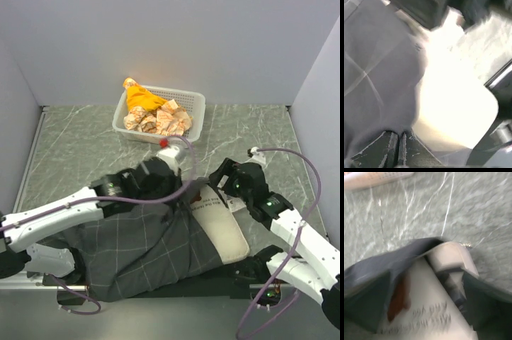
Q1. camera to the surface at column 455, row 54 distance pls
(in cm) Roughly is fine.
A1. Around 45 centimeters.

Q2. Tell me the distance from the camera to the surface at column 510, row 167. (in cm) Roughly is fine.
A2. Around 50 centimeters.

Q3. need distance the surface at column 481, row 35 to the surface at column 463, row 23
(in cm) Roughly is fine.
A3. Around 31 centimeters.

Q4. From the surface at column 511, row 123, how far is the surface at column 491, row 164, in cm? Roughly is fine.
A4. Around 10 centimeters.

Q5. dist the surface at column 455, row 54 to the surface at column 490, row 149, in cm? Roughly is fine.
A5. Around 22 centimeters.

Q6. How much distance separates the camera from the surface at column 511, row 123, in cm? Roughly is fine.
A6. Around 45 centimeters.

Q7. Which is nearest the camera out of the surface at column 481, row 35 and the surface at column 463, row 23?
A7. The surface at column 463, row 23.

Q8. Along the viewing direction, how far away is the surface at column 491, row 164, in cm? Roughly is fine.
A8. Around 47 centimeters.

